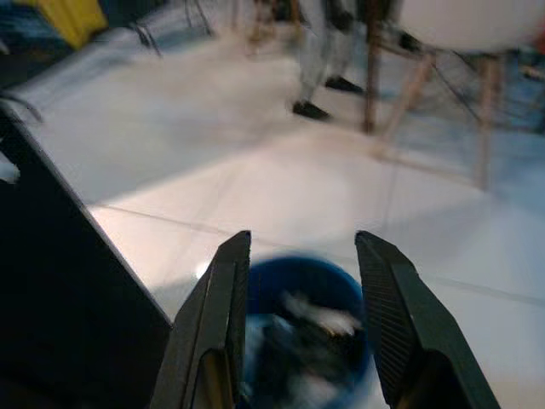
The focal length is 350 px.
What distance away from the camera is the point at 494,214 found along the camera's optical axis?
951 millimetres

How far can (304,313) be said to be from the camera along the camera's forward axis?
64.1cm

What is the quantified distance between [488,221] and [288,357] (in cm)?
70.0

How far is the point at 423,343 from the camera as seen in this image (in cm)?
6.8

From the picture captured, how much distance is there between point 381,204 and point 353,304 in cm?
51.3

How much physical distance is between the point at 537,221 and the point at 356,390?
786mm

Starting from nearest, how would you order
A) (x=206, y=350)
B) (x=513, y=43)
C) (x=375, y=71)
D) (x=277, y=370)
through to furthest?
(x=206, y=350) < (x=277, y=370) < (x=513, y=43) < (x=375, y=71)

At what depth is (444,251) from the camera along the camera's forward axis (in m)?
0.895

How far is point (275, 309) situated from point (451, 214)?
23.64 inches

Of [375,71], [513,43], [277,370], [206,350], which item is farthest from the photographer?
[375,71]

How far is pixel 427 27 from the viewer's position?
0.869 m

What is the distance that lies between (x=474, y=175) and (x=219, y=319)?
1180 mm

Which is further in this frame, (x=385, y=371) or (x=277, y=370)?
(x=277, y=370)

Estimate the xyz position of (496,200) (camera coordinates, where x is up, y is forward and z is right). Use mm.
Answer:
(0, 983, 643)

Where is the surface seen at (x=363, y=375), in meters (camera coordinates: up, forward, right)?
(-0.239, 0.472, 0.125)

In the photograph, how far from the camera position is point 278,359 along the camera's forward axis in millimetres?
571

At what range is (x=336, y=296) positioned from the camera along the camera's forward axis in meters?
0.618

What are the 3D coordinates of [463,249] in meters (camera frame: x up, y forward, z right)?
(-0.126, 0.895, 0.498)

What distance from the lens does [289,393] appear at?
56.2 cm

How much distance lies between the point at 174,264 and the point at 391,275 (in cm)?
95.6

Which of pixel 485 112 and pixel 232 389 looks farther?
pixel 485 112

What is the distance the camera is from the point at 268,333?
602mm

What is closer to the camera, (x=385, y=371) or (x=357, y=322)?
(x=385, y=371)
